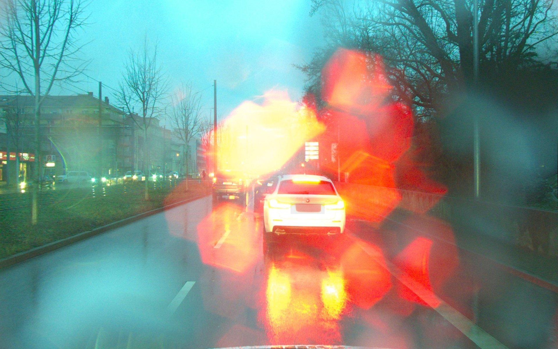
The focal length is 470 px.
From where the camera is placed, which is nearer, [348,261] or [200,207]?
[348,261]

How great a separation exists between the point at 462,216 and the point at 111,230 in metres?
8.96

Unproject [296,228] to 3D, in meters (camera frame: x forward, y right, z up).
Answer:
(9.70, 0.27, -1.11)

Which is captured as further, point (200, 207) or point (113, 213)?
point (200, 207)

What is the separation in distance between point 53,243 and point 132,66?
13.6 m

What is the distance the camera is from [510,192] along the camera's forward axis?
1538 centimetres

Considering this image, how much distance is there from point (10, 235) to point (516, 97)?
15.4 metres

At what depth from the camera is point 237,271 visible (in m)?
9.40

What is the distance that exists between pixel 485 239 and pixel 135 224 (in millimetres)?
9210

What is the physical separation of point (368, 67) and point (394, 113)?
3.67 meters

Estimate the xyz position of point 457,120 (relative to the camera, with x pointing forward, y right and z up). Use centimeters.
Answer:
(1717, 638, 177)

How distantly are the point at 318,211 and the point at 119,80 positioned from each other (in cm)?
1407

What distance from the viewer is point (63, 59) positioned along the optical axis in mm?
11316

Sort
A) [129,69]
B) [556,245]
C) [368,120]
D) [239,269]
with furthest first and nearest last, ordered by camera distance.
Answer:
1. [368,120]
2. [129,69]
3. [239,269]
4. [556,245]

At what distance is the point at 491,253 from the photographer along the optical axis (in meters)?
8.81

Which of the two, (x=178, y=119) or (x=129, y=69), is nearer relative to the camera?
(x=129, y=69)

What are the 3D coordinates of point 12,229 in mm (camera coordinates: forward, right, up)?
(11149, -6440, -1318)

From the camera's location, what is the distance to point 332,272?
9652 mm

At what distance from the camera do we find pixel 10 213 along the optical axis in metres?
15.6

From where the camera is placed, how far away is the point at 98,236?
35.7 ft

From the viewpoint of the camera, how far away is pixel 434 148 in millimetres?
17358

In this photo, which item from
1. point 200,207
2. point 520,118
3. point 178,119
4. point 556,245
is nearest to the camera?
point 556,245

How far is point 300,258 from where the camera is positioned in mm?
9600
